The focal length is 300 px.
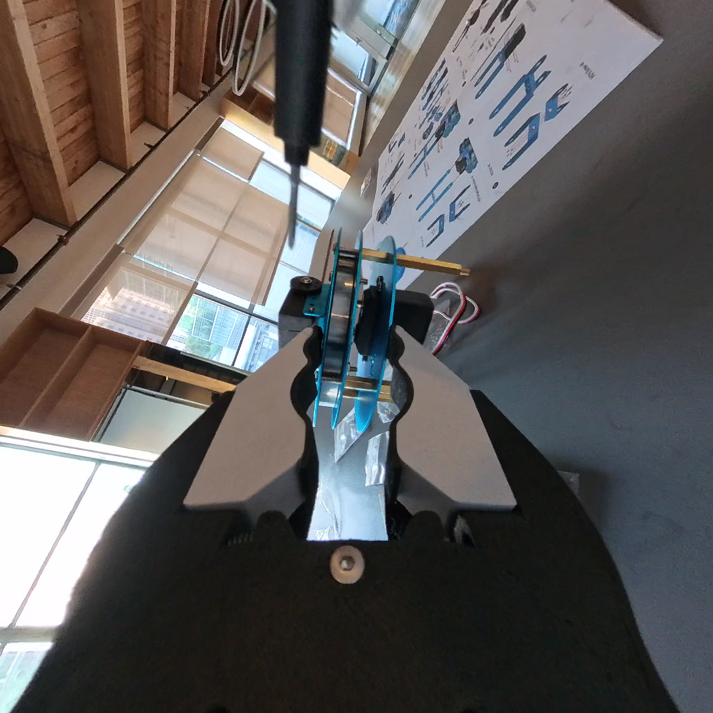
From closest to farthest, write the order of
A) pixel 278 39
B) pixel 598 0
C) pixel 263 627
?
pixel 263 627 < pixel 278 39 < pixel 598 0

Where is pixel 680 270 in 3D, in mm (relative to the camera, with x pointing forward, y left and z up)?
(113, -123, 33)

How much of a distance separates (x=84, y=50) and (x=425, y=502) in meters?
4.884

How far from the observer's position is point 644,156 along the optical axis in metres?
0.140

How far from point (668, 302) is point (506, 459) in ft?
0.336

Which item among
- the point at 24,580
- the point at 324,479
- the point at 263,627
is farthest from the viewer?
the point at 24,580

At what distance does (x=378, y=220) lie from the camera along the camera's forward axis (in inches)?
15.79

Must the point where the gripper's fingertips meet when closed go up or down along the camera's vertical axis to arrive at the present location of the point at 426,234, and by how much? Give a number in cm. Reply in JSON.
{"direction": "up", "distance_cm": 10.8}

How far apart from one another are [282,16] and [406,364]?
0.106 m

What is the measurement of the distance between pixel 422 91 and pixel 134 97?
17.814 feet

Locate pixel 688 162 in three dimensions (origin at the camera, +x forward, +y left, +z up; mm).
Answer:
(123, -136, 80)

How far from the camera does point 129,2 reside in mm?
3230

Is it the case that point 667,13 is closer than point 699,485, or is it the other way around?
point 699,485

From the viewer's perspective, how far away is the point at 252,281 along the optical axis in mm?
4271

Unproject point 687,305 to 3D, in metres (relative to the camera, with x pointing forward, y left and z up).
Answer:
(0.108, -0.120, 0.019)

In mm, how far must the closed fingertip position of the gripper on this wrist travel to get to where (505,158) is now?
194

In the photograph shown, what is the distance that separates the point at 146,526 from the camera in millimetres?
60

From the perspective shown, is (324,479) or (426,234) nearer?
(426,234)

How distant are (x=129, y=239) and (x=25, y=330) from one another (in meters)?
1.619

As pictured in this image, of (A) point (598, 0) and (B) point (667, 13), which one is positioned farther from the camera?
(A) point (598, 0)

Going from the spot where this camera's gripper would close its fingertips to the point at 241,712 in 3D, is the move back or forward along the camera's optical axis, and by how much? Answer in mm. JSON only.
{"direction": "back", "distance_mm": 116}

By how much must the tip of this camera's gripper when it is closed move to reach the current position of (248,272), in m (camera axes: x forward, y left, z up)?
(4.147, 1.545, 1.200)

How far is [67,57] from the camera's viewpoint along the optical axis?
2.743m

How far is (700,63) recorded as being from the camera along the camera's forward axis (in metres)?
0.131

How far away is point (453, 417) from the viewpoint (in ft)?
0.274

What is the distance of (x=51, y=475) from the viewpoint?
8.261 feet

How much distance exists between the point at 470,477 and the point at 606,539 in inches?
3.25
